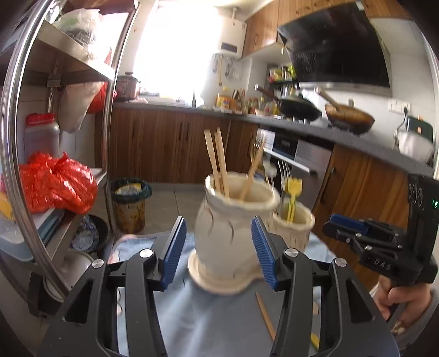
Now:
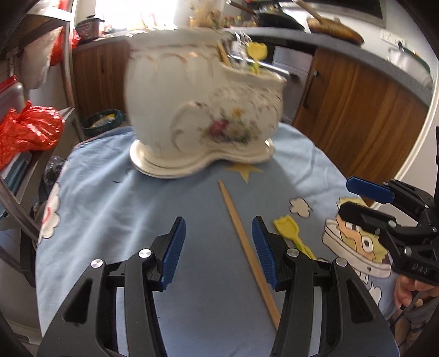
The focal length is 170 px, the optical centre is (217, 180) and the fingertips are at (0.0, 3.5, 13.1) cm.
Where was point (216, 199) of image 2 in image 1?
[254, 307]
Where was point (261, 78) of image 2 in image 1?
[298, 229]
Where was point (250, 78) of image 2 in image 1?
[291, 229]
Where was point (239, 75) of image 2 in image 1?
[284, 227]
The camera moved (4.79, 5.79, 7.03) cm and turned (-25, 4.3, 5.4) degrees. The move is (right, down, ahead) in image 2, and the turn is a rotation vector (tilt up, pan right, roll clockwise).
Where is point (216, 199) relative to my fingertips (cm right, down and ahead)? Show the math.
In image 1: (254, 307)
Lens distortion: too large to triangulate
Depth: about 17.0 cm
Right of the camera = (x - centre x) * depth / focal length = (216 - 217) * 17.0 / 170 = -0.1 cm
Down from the camera = (y - centre y) * depth / focal length = (199 - 180) * 17.0 / 170 = 1.9 cm
Offset = (right, down, depth) - fingertips = (-0.1, 1.9, 17.0) - (0.0, 3.5, 13.1) = (-0.1, -1.6, 3.9) cm
Between the fingers? no
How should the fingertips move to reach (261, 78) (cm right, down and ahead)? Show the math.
In image 1: (298, 229)
Lens distortion: too large to triangulate
Depth: about 13.0 cm
Right of the camera: about 4.0 cm
Down from the camera: about -9.2 cm
Offset = (right, down, depth) - fingertips = (4.0, -9.2, 13.0) - (0.0, 3.5, 13.1) = (4.0, -12.7, -0.1) cm
Between the fingers? no
